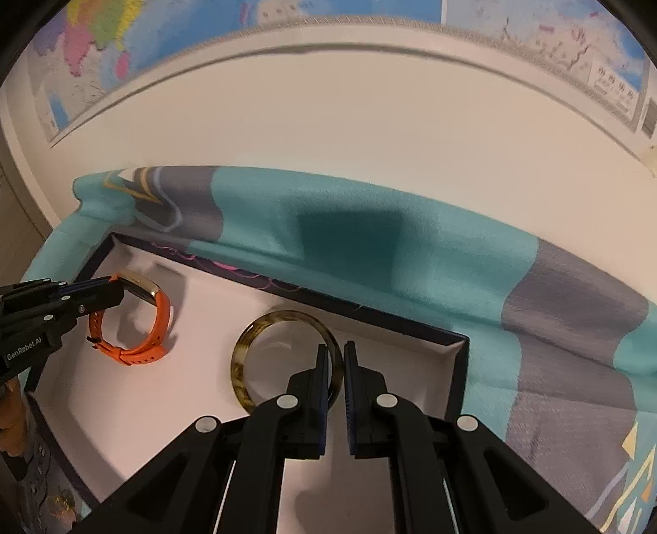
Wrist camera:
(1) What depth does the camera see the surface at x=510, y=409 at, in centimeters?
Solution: Close to 10.7 centimeters.
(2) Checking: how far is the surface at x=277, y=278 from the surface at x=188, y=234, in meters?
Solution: I get 0.168 meters.
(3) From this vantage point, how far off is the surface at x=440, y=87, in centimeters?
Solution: Around 10.7 centimeters.
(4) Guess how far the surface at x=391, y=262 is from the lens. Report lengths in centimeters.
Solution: The surface at x=391, y=262 sits about 18.1 centimeters away.
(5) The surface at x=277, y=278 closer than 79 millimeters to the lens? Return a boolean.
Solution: false
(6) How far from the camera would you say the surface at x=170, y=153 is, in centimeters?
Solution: Approximately 21.2 centimeters.
